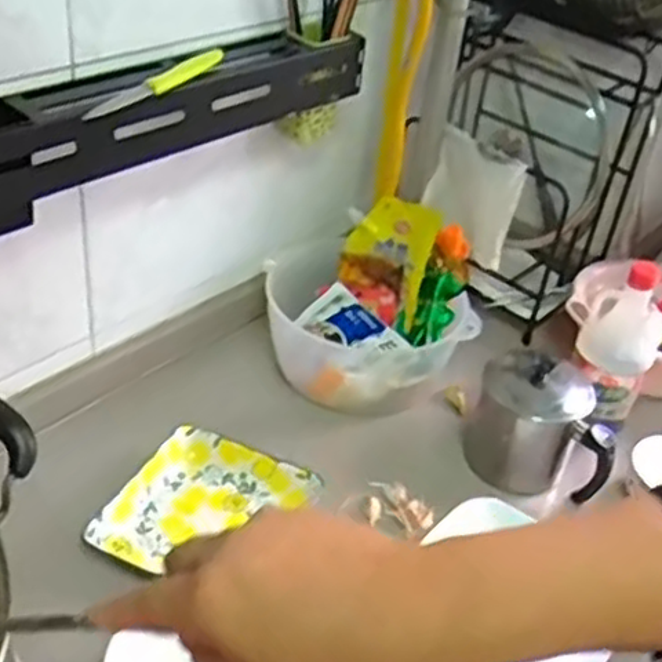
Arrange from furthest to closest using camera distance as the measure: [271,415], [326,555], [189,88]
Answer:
[271,415], [189,88], [326,555]

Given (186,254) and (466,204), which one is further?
(466,204)

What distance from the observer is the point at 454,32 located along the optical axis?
40.96 inches

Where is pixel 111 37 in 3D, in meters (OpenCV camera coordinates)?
(-0.199, -0.266, 0.806)

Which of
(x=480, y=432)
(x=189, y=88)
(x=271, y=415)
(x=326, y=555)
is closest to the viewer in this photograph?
(x=326, y=555)

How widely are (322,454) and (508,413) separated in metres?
0.234

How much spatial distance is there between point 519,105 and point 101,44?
25.17 inches

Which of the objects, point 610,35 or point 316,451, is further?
point 610,35

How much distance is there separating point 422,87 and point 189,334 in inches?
16.40

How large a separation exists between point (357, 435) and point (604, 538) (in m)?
0.720

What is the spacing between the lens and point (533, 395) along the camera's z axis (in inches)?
35.20

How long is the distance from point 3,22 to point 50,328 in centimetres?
32.7

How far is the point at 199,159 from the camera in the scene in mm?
959

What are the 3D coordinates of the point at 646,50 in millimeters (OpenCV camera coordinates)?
(393, -349, 1081)

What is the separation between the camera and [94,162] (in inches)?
31.01

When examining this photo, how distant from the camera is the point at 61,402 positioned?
0.973 m

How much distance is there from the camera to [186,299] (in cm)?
105.1

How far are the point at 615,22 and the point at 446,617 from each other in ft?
3.353

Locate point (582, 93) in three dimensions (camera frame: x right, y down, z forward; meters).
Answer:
(0.319, -0.300, 1.099)

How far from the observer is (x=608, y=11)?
1.127m

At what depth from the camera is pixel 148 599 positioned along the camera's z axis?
338 mm

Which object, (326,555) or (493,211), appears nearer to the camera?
(326,555)

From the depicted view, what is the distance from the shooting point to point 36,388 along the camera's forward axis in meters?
0.965
